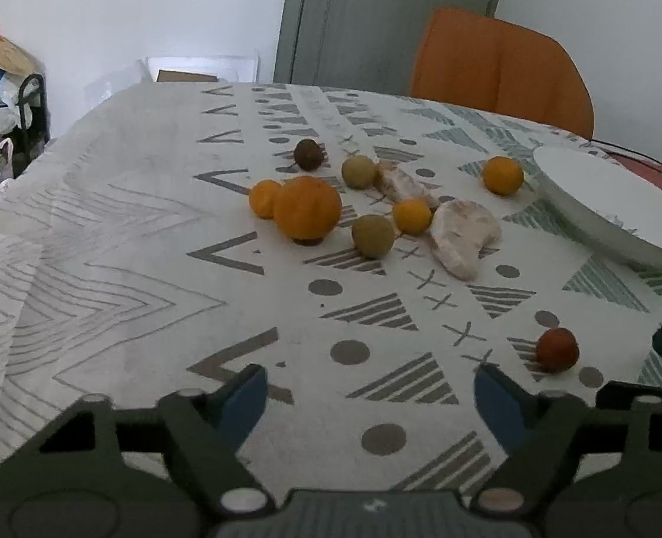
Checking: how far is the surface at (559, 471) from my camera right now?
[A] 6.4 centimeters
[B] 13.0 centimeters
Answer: [A] 6.4 centimeters
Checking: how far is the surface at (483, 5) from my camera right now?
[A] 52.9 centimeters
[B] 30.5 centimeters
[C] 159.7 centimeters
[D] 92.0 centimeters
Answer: [C] 159.7 centimeters
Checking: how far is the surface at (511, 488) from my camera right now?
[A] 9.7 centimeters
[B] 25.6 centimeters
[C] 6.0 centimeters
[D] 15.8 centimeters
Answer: [C] 6.0 centimeters
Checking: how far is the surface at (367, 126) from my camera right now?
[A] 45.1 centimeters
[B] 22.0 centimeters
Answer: [A] 45.1 centimeters
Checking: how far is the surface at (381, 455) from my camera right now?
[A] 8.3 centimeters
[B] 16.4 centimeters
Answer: [B] 16.4 centimeters
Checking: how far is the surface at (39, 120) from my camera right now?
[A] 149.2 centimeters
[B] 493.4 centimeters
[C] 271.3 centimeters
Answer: [A] 149.2 centimeters
